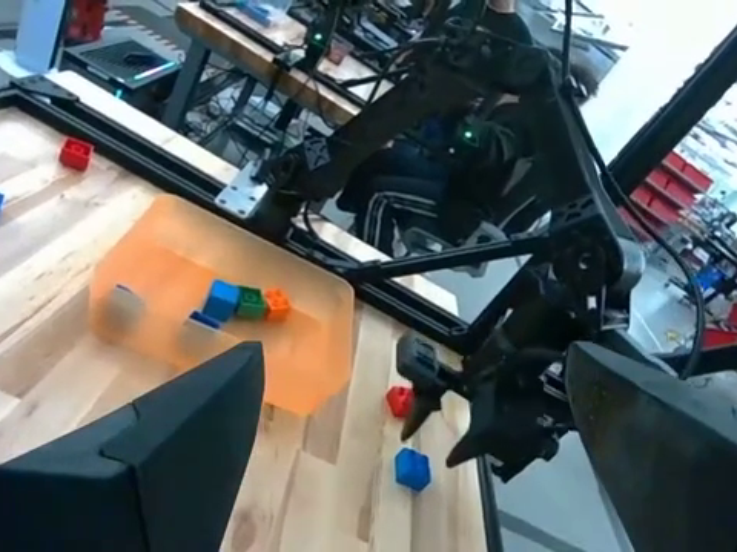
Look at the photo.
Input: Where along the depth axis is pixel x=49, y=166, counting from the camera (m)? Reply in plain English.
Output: Relative to the camera, pixel x=49, y=166 sits at a depth of 0.608 m.
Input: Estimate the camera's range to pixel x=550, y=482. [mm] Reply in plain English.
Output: Pixel x=550, y=482 is at a depth of 2293 mm.
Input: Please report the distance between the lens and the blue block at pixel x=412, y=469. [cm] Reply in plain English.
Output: In camera coordinates, the blue block at pixel x=412, y=469 has a depth of 51.7 cm.
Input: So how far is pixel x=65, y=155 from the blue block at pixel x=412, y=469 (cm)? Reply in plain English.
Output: The Euclidean distance from pixel x=65, y=155 to the blue block at pixel x=412, y=469 measures 55.7 cm.
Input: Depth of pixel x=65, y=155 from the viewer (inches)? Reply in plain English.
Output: Pixel x=65, y=155 sits 24.2 in from the camera.
